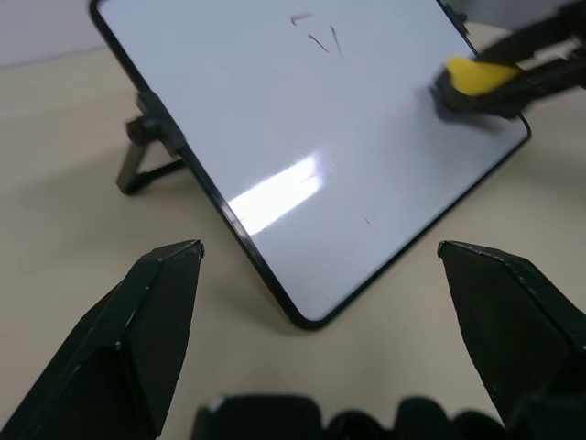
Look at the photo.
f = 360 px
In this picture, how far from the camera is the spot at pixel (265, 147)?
approximately 189 millimetres

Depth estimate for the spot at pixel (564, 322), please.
approximately 62 millimetres

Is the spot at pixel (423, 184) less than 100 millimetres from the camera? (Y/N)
N

